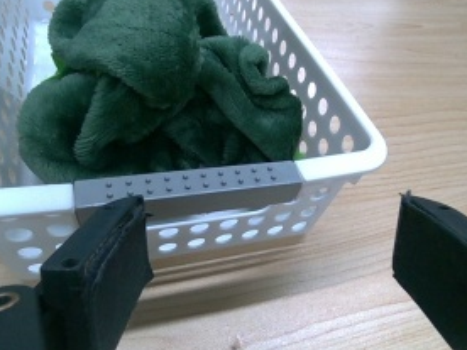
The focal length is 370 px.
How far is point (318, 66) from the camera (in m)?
0.190
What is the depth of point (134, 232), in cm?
8.9
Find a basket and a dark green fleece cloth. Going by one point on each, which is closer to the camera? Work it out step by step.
Basket: pixel (239, 205), depth ≈ 13.8 cm
Dark green fleece cloth: pixel (159, 100), depth ≈ 16.3 cm
Compare the depths: 13.8 < 16.3
Closer: basket
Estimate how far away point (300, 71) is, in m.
0.208
